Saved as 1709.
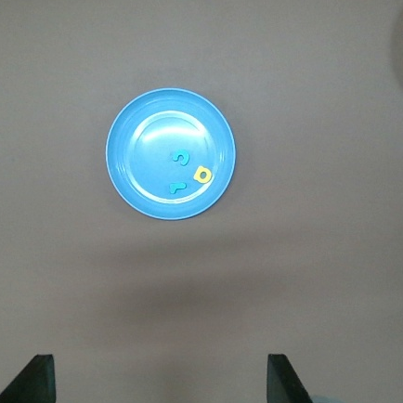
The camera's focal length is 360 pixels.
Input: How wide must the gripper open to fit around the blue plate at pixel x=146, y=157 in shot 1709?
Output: Around 7.9 inches.
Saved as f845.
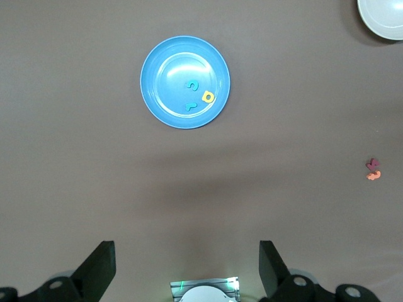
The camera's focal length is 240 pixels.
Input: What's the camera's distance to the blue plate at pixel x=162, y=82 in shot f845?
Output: Around 21.7 inches.
